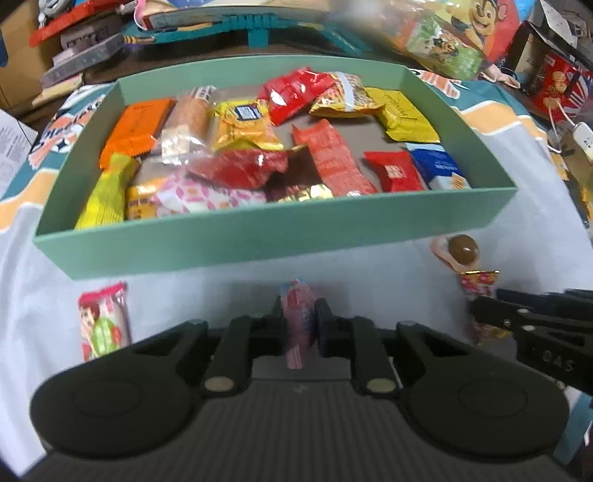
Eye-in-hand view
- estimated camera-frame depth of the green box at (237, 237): 0.16 m.
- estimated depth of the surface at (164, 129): 0.22 m.
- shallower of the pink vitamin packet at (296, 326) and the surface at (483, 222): The pink vitamin packet at (296, 326).
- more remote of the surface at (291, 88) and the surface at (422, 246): The surface at (291, 88).
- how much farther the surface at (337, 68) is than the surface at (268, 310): 0.13 m.
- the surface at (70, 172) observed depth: 0.17 m.
